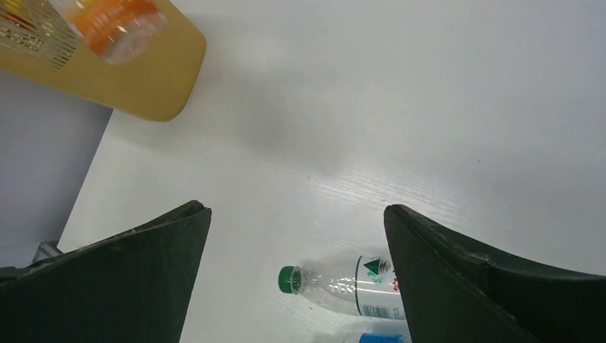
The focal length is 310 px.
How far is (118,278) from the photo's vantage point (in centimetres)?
7.6

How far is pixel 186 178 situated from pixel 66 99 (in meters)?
0.347

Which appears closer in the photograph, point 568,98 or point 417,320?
point 417,320

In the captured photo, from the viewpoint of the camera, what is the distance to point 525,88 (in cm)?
34.2

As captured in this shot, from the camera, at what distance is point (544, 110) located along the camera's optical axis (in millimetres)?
329

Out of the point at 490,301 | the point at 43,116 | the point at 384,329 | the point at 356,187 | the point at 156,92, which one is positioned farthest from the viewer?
the point at 43,116

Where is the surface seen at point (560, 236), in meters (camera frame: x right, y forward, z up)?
(0.256, 0.300, -0.065)

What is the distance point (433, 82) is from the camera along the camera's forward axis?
15.24 inches

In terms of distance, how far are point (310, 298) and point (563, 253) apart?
0.274 m

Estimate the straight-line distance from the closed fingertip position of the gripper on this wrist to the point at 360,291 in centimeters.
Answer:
20.1

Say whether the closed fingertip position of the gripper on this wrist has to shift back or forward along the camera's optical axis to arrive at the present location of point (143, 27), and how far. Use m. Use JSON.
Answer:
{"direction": "forward", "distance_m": 0.094}

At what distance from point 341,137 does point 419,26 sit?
0.182 metres

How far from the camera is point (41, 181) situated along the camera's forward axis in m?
0.636

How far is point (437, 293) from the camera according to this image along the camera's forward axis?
0.093 m

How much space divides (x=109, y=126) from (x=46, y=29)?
0.276 metres

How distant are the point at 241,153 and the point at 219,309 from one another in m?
0.235

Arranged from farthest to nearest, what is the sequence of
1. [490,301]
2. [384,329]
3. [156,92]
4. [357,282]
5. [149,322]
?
[156,92] → [384,329] → [357,282] → [149,322] → [490,301]

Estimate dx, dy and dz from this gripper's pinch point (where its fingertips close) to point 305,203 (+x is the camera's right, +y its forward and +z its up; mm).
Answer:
(9, 276, -27)

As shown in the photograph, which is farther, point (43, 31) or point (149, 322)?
point (43, 31)

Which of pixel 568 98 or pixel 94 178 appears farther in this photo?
pixel 94 178

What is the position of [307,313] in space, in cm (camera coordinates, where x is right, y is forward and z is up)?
(0.9, 38.9, -18.1)

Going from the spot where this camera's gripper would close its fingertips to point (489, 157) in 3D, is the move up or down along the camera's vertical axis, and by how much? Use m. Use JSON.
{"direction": "up", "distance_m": 0.032}

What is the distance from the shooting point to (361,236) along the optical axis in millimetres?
383

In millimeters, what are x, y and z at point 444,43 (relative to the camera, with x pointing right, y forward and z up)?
(184, 392, 163)

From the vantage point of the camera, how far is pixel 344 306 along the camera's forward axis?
372mm

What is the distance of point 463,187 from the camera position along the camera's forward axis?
0.346m

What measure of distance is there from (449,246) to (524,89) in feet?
1.133
